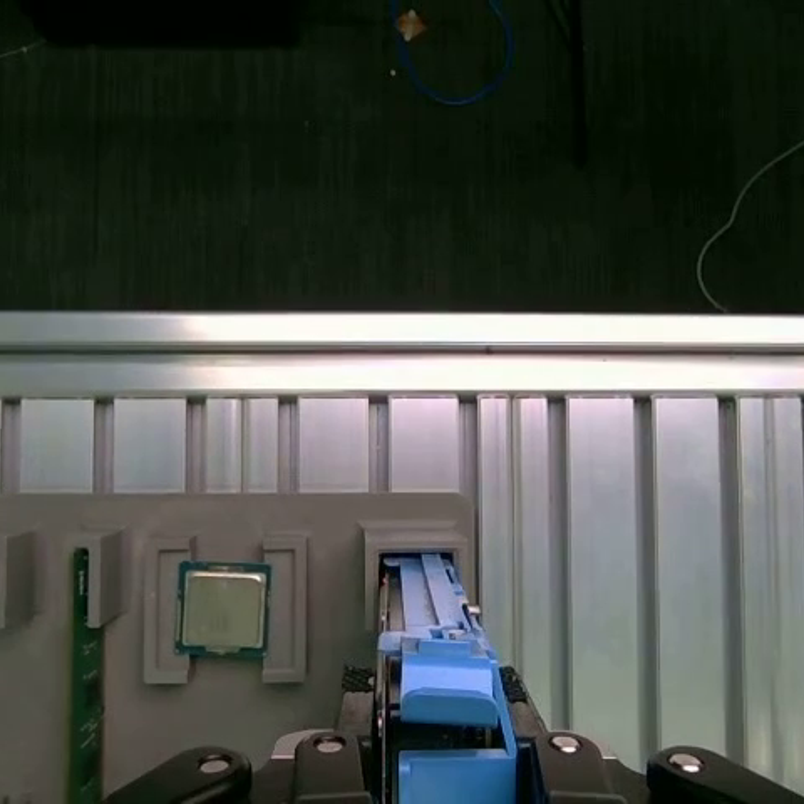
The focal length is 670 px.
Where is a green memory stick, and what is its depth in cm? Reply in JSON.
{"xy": [82, 670], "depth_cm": 25.6}
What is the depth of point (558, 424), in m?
0.298
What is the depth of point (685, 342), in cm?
29.9
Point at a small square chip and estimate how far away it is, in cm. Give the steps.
Location: (223, 607)
Endpoints: (220, 655), (225, 563)
Size in pixels = √((225 - 220)² + (655 - 563)²) = 92 px
Actual size ≈ 3.7 cm
Depth = focal length · actual size / size in pixels = 670 · 3.7 / 92 = 26.9 cm
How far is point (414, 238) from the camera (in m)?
1.107
